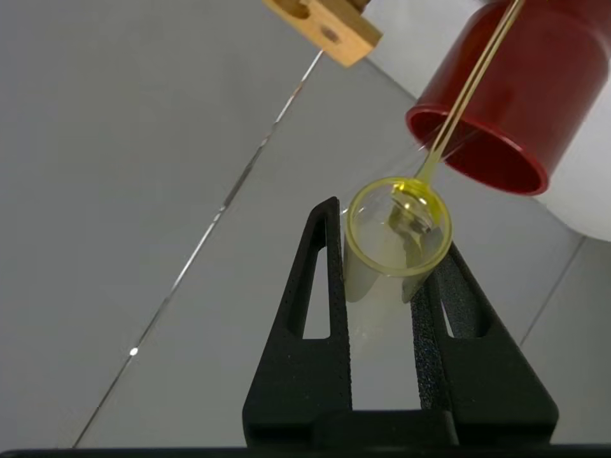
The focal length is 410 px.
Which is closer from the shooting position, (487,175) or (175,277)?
(487,175)

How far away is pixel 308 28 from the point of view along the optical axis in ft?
0.64

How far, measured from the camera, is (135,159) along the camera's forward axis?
0.38 metres

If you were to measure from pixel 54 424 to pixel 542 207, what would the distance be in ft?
1.92

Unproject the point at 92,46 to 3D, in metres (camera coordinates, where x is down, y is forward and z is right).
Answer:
(-0.150, 0.349, -0.174)

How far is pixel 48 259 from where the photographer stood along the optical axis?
379 mm

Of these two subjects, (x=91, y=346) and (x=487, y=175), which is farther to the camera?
(x=91, y=346)

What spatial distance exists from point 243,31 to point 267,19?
2.5 centimetres

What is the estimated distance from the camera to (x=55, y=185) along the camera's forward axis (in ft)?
1.20

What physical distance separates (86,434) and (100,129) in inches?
11.54

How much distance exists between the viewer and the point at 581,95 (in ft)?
0.60

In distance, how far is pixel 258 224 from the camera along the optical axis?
41.1cm

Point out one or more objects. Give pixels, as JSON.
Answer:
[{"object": "yellow-stained test tube", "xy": [396, 231]}]

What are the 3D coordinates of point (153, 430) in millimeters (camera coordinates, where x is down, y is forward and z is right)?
(205, 431, -154)

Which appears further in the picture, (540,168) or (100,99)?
(100,99)

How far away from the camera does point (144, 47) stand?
358 millimetres

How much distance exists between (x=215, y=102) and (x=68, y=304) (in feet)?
0.74

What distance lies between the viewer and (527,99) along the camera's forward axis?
180 millimetres
